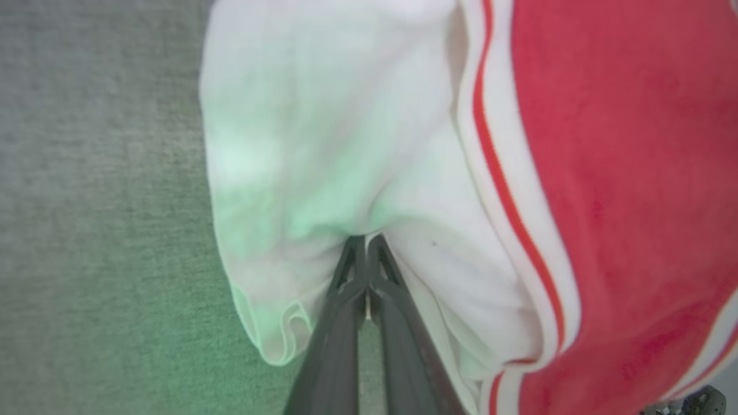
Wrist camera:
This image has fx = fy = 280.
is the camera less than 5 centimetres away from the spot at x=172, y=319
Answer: No.
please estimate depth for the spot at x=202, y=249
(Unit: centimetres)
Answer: 8.8 centimetres.
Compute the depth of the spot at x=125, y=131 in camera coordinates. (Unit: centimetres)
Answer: 7.6 centimetres.
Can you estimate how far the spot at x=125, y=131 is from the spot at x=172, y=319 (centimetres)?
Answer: 6.0 centimetres.
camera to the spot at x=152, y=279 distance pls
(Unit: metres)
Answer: 0.086 metres.
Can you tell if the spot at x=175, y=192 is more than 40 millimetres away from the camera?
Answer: Yes.
